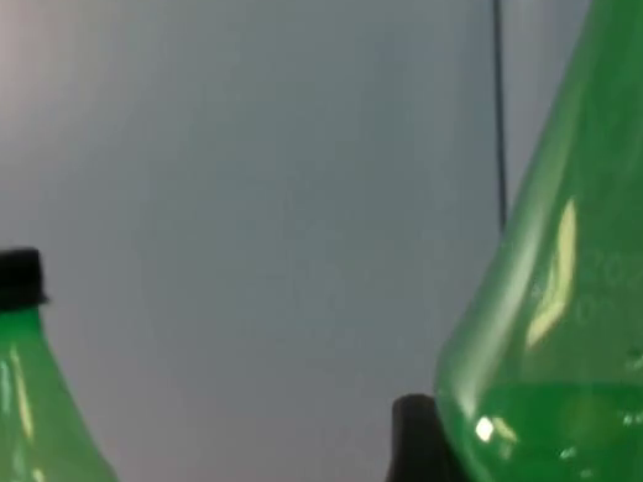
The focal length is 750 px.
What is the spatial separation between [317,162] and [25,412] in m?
0.212

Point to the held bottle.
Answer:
(586,294)

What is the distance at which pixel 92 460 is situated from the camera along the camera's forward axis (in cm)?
22.8

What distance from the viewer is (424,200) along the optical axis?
372mm

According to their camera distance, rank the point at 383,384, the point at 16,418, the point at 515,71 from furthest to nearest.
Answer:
the point at 383,384
the point at 515,71
the point at 16,418

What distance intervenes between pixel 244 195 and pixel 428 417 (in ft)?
1.001

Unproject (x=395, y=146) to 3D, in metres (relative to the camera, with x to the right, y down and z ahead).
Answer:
(0.037, -0.047, 0.376)

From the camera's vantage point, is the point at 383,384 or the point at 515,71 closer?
the point at 515,71

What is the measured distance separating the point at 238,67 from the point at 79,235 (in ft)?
0.432

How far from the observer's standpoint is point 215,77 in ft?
1.309

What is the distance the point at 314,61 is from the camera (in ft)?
1.266

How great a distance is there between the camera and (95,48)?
1.387ft

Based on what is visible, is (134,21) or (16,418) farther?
(134,21)

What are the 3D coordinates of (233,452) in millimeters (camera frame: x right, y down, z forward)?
(-48, 115, 411)

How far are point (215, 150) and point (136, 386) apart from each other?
0.459 ft

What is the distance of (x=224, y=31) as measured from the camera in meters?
0.395

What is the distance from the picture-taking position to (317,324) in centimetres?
39.3

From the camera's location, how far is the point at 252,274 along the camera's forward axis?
1.319 feet
